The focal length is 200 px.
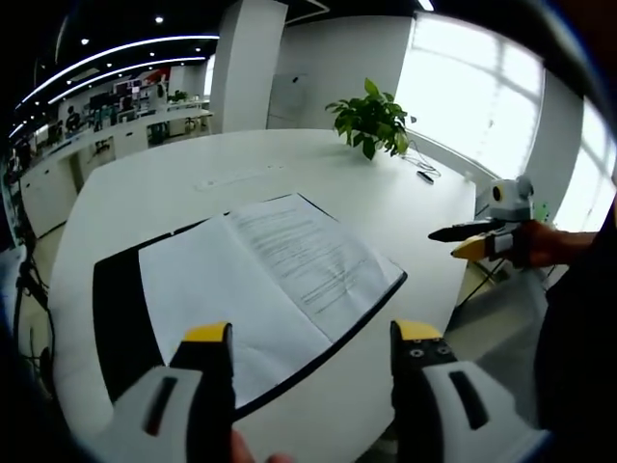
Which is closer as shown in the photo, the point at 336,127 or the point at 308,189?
the point at 308,189

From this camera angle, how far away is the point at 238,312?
0.746 ft

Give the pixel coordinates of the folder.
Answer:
[120, 318]

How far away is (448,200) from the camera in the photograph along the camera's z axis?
2.383 ft

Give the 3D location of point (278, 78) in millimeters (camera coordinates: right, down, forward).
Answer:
(-560, -2641, 2745)

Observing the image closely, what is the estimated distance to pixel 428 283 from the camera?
32.6 cm

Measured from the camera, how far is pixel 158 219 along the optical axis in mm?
334

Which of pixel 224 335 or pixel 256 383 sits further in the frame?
pixel 256 383

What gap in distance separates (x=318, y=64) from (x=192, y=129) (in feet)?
11.097

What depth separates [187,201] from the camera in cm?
40.2

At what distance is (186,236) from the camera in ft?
1.020

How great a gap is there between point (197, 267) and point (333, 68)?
10.096 ft

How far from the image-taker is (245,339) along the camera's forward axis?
20.1 centimetres

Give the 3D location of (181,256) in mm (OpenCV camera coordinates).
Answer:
(-206, 39, 276)

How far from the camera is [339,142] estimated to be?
3.617ft

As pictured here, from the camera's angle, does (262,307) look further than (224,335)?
Yes

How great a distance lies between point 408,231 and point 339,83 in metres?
2.710

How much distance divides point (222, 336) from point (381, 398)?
0.207 metres
